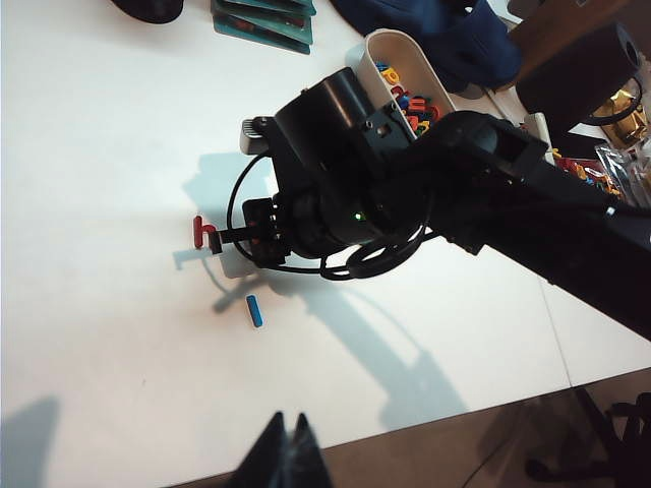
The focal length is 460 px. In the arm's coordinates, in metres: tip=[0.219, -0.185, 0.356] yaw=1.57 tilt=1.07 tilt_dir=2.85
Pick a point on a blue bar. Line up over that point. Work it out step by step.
Blue bar: pixel (253, 310)
Spot straight below the gripper: (107, 470)
Error right in the picture ≈ 0.096 m
Error up in the picture ≈ 0.144 m
Picture right, in the arm's axes = (cos(yaw), sin(yaw)) = (cos(1.57), sin(1.57)) = (0.001, 1.000)
Picture up, in the arm's axes = (-sin(yaw), cos(yaw)) = (-1.000, 0.001)
Move = error right × picture right + error up × picture up = 0.096 × (0.001, 1.000) + 0.144 × (-1.000, 0.001) = (-0.144, 0.096) m
Goal = tip + move = (0.219, -0.185) + (-0.144, 0.096) = (0.075, -0.089) m
Distance to move = √((-0.144)² + 0.096²) = 0.173 m
Lined up before the move (within 0.02 m)? 0.173 ≥ 0.02, so no
